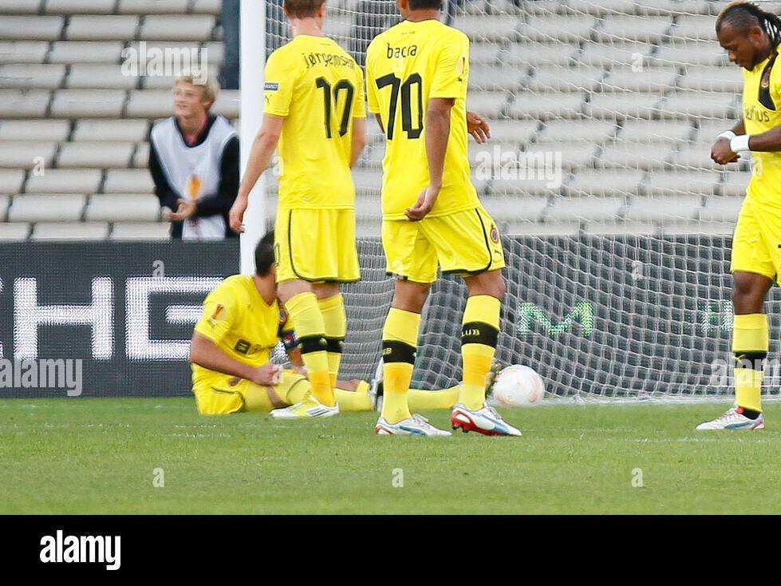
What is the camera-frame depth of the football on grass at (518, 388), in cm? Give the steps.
Edge pixels: (491, 390), (545, 390)
True size parallel to the image plane ≈ 26.5 cm
Apparent size = 545 - 491 = 54 px
Focal length ≈ 3280 px
Depth = focal length · true size / apparent size = 3280 · 26.5 / 54 = 1609.6 cm
